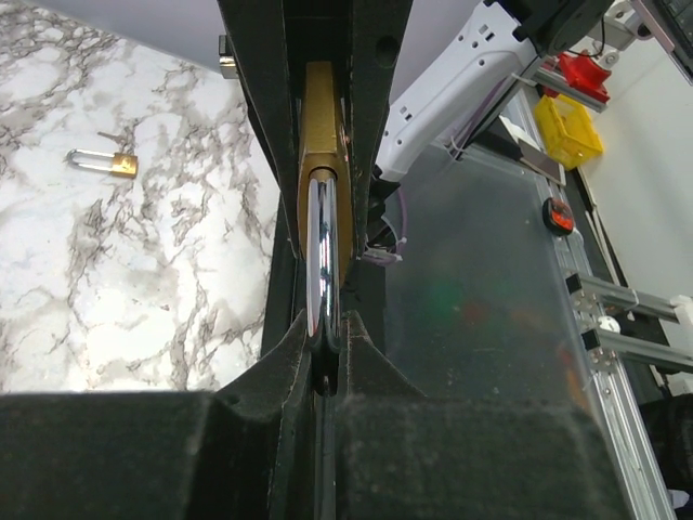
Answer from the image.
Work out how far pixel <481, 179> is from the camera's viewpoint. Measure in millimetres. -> 829 mm
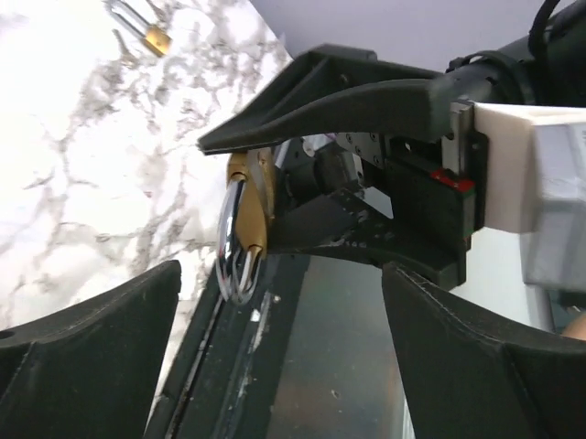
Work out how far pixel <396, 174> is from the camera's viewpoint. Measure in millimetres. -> 183 mm
